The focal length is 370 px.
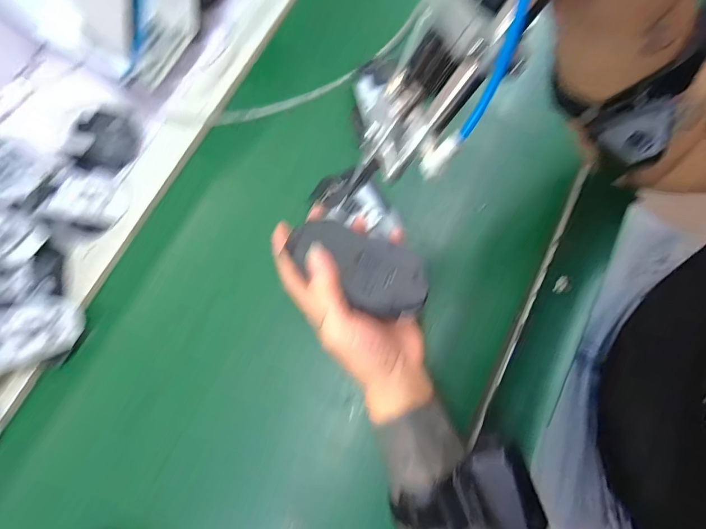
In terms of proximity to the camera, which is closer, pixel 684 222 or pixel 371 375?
pixel 371 375

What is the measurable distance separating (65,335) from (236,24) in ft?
1.392

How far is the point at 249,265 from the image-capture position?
0.432 meters

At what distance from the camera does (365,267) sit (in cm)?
28.2

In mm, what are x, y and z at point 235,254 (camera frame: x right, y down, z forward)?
(-134, -11, 428)

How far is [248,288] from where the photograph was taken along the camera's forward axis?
428 mm

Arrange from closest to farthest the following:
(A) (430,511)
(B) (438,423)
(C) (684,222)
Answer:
(A) (430,511), (B) (438,423), (C) (684,222)

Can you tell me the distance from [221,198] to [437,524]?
1.209 feet

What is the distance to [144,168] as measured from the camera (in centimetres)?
44.5

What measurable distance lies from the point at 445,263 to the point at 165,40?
1.338ft

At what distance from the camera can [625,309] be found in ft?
1.507

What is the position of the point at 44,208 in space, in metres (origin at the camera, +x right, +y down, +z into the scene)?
(-0.326, -0.059, 0.395)

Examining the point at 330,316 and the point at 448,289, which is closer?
the point at 330,316

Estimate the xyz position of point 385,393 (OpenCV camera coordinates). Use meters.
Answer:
(0.024, 0.093, 0.268)

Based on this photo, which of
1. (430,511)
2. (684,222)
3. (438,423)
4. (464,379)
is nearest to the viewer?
(430,511)

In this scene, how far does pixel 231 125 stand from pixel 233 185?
0.240ft

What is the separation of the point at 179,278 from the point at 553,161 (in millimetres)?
395

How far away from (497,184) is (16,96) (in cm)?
60.9

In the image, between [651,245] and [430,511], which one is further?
[651,245]

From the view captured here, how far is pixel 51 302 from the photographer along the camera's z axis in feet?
1.210

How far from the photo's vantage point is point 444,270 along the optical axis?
43.3 cm

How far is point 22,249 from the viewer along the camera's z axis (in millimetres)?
384

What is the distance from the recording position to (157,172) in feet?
1.469
